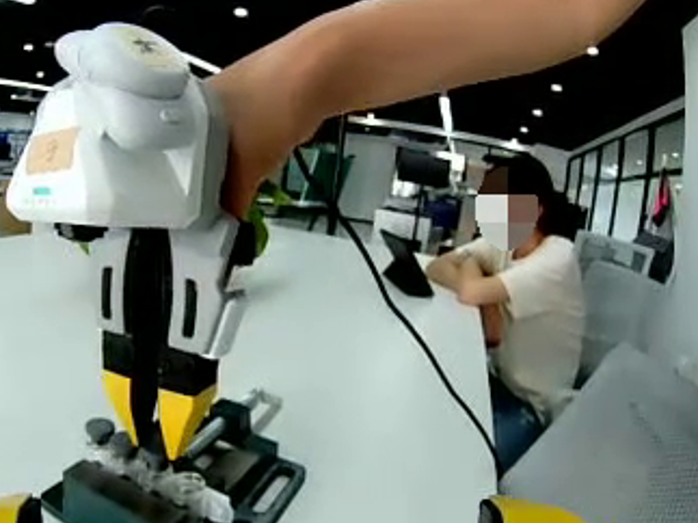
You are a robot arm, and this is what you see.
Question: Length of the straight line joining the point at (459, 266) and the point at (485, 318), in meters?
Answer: Approx. 0.162 meters

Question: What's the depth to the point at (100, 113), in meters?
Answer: Approx. 0.123 meters

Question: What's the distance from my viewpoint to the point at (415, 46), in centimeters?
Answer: Approx. 20.3 centimeters

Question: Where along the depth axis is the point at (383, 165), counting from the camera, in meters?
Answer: Approx. 5.670 meters

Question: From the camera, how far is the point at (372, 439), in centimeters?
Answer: Approx. 41.1 centimeters

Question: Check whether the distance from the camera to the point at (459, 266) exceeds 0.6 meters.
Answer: Yes

